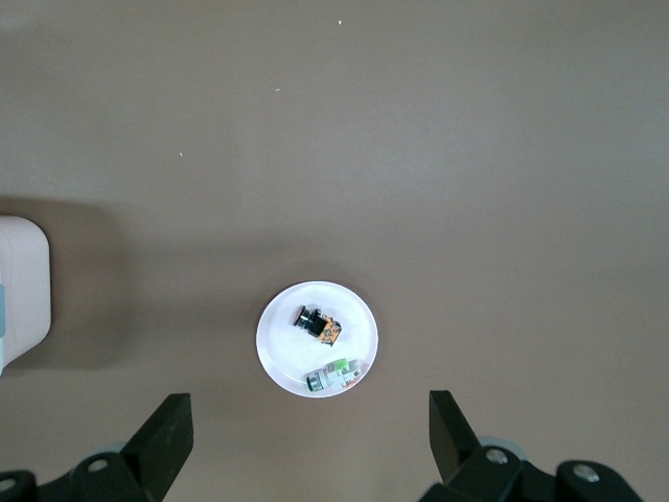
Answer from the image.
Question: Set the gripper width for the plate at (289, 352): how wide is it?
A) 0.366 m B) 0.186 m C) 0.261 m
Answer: B

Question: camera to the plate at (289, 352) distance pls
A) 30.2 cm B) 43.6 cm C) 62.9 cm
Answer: C

